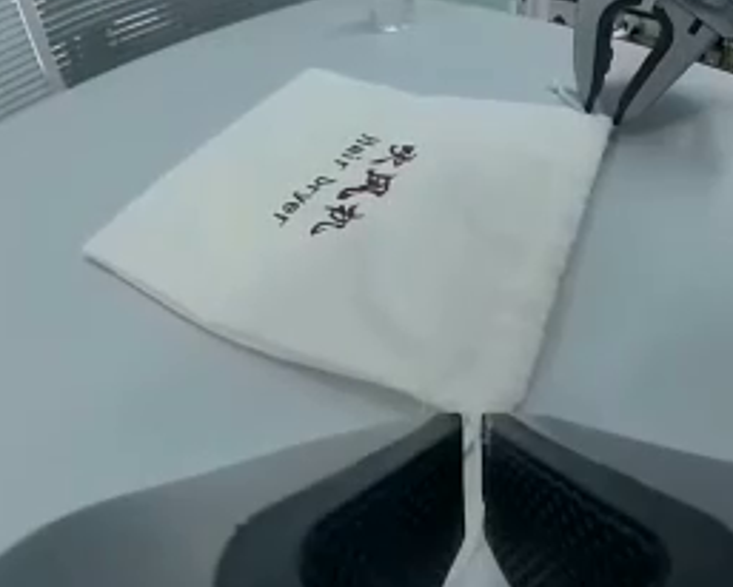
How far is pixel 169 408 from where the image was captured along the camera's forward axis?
0.675 feet

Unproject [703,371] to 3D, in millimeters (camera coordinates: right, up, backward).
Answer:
(149, -43, -159)

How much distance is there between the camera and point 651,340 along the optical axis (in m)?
0.177

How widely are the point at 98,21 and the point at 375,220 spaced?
42.94 inches

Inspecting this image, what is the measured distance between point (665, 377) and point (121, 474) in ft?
0.805

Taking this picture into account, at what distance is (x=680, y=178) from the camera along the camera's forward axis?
241mm

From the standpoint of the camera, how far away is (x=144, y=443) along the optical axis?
19.6 centimetres

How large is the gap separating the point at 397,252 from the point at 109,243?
20.6cm

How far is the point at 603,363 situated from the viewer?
17.7cm

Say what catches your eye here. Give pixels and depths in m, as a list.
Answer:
- bag [383,232]: 0.251 m

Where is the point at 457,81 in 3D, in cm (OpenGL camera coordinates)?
(8.4, 20.9, -38.2)

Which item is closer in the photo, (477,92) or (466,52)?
(477,92)

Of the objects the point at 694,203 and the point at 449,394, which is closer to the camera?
the point at 449,394

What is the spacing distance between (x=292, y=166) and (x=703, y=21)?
31.8 centimetres

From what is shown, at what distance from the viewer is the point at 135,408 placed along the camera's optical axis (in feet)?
0.685

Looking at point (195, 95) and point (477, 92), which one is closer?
point (477, 92)

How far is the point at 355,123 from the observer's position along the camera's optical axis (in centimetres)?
33.9

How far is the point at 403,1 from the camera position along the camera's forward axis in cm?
48.6
